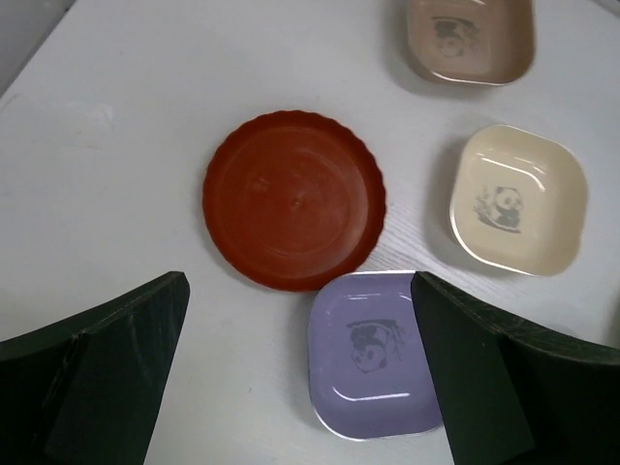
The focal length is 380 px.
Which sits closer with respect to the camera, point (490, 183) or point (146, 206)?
point (146, 206)

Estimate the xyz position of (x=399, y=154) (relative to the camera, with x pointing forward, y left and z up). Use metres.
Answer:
(0.393, -0.090, 0.087)

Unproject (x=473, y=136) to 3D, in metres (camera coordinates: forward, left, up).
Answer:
(0.378, -0.161, 0.102)

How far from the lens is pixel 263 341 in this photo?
0.350 meters

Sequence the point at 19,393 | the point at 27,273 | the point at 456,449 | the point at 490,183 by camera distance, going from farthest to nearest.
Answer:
1. the point at 490,183
2. the point at 27,273
3. the point at 456,449
4. the point at 19,393

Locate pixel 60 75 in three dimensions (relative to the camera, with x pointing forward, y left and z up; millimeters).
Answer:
(350, 235, 152)

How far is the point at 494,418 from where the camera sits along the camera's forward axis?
8.6cm

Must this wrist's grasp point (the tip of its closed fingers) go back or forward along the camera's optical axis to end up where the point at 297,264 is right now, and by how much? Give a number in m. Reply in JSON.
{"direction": "forward", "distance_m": 0.209}

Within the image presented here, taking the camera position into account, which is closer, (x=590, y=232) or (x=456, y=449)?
(x=456, y=449)

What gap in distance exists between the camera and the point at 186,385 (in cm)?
33.5

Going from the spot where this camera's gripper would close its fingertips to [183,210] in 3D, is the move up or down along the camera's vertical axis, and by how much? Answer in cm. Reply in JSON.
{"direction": "up", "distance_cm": 4.2}

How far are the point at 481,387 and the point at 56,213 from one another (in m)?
0.368

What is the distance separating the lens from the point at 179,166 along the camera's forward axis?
0.356 meters

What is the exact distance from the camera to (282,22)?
1.279ft

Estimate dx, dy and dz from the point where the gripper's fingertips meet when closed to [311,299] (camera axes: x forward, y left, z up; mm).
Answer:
(211, -5, -42)

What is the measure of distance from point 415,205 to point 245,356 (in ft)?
0.728

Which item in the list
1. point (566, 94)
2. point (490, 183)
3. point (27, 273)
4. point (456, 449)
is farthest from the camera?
point (566, 94)

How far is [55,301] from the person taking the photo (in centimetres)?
32.7

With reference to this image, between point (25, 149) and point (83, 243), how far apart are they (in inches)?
3.95

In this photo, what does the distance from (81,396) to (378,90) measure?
387mm

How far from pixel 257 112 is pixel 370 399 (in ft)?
0.975

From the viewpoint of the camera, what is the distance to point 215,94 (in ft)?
1.213

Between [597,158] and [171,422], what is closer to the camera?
[171,422]

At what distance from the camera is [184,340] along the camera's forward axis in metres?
0.339

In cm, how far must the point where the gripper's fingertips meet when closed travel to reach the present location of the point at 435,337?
5.5

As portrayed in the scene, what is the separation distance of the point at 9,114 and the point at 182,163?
0.158 m

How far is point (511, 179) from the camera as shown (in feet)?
1.340
